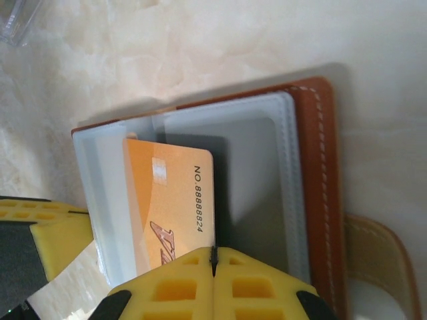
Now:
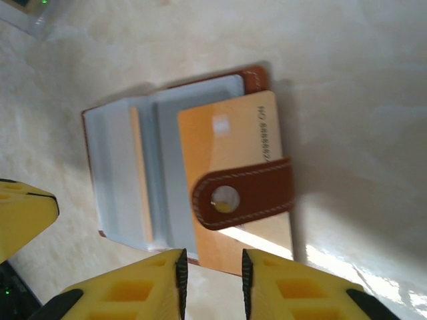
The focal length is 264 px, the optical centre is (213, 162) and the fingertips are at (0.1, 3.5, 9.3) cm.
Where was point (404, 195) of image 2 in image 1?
out of view
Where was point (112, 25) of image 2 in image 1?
[89, 30]
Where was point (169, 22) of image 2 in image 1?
[158, 28]
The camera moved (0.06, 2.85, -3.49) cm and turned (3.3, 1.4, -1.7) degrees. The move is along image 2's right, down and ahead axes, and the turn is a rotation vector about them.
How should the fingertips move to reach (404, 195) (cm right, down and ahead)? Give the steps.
Same point in image 1: out of view, so can't triangulate
Estimated depth: about 9.3 cm
Right of the camera = (x - centre x) * depth / focal length = (404 - 213) * 9.3 / 264 = 6.7 cm
Down from the camera = (y - centre y) * depth / focal length = (195 - 162) * 9.3 / 264 = 1.2 cm
From the fingertips = (right, down, depth) - fingertips = (6.7, 1.2, 9.3) - (0.1, 3.5, 9.3) = (6.6, -2.3, 0.0) cm
Between the fingers? no
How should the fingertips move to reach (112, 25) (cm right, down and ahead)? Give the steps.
Same point in image 1: (89, 30)
Lens distortion: small
Without the rotation = (89, 30) rotated by (-3.3, -1.4, 1.7) degrees = (88, 43)
Disparity in x = 88 - 112 = -24 px
Pixels from centre = 88 - 213 = -125 px
Depth = (focal length * move right - pixels from centre * move ahead) / disparity = (264 * 0.06 - (-125) * (-3.49)) / (-24) = (15.84 - 436.25) / (-24) = -420.41 / (-24) = 17.5 cm
Right of the camera: about -6.8 cm
Down from the camera: about -9.2 cm
From the fingertips = (right, down, depth) - fingertips = (-6.8, -9.2, 17.5) - (0.1, 3.5, 9.3) = (-6.9, -12.7, 8.2) cm
Between the fingers? no
